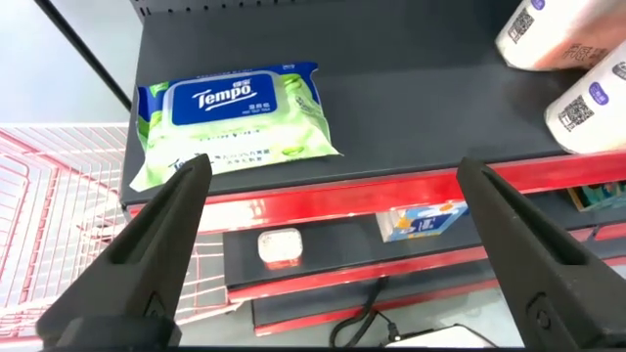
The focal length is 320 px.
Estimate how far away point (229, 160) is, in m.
0.308
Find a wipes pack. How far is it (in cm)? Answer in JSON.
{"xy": [242, 116], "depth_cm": 29.2}
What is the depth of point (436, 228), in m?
0.695
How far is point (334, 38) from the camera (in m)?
0.437
